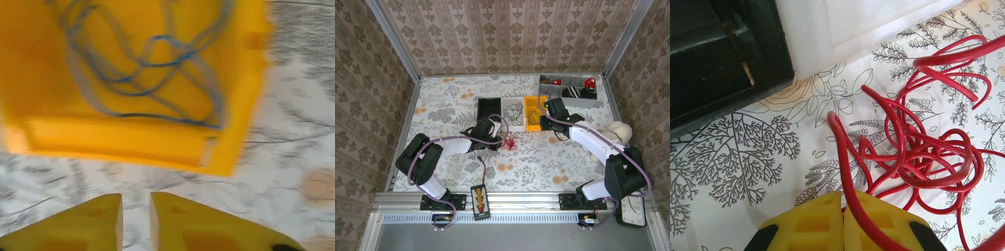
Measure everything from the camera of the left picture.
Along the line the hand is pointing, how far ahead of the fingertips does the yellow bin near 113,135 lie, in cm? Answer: 6.9 centimeters.
